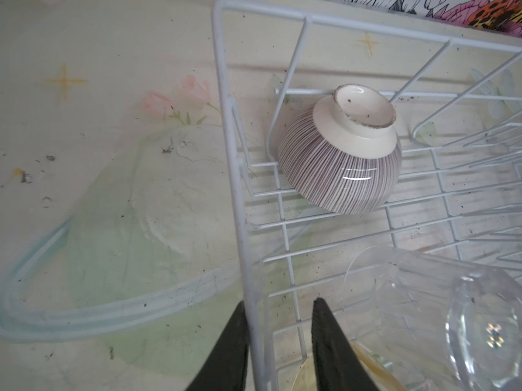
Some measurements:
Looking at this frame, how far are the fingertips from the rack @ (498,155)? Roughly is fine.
391 mm.
